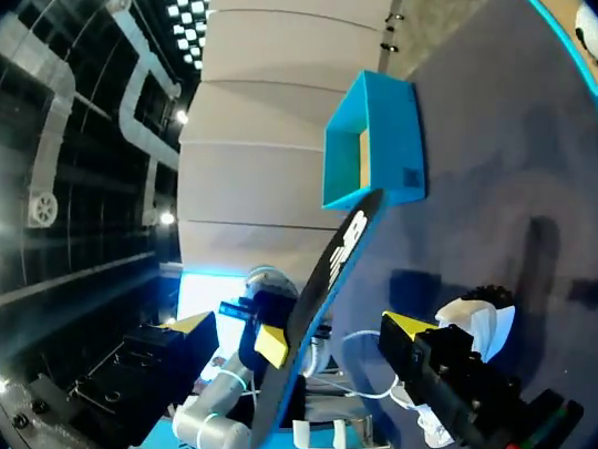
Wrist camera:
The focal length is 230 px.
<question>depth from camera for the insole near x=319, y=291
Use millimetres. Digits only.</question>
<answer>155</answer>
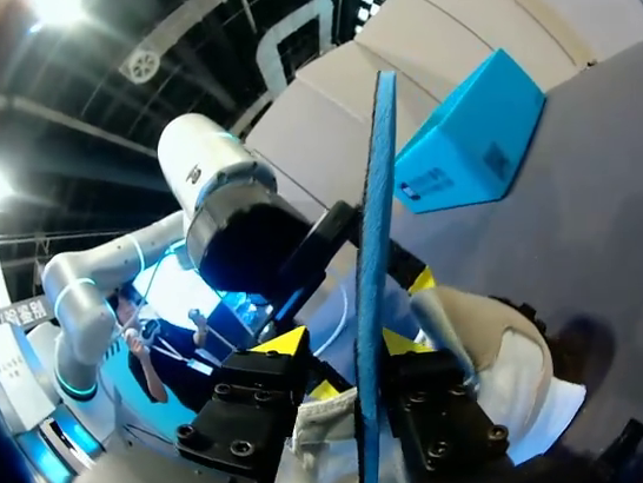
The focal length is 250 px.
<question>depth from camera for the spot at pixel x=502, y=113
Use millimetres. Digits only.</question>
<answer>275</answer>
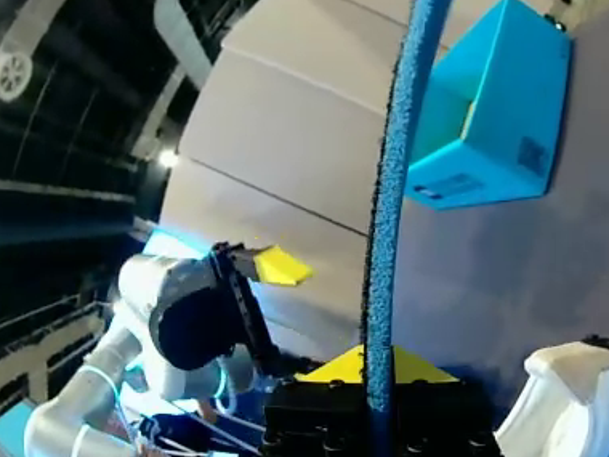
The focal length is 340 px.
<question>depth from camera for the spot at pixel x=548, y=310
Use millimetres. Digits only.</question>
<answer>281</answer>
